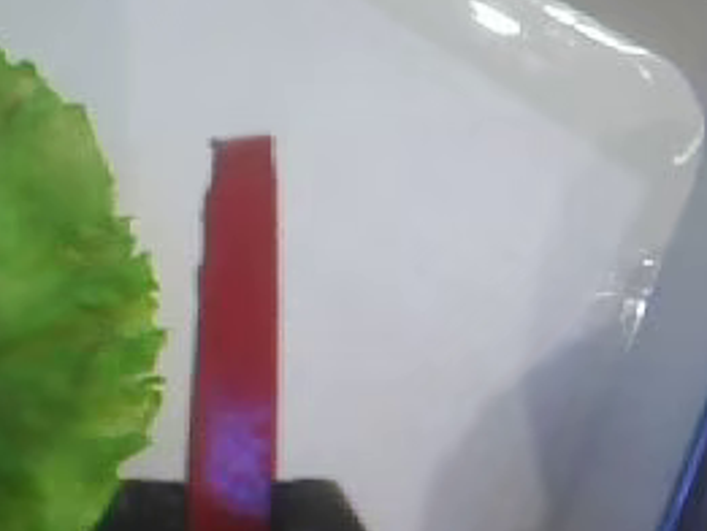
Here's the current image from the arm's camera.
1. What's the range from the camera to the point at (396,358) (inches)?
11.2 in
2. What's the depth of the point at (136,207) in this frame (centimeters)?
26.8 cm
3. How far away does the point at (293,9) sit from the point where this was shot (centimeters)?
28.3 cm
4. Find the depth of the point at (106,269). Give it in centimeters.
24.2 cm
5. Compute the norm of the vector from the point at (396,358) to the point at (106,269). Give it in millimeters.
72 mm
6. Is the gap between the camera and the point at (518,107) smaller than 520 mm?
yes
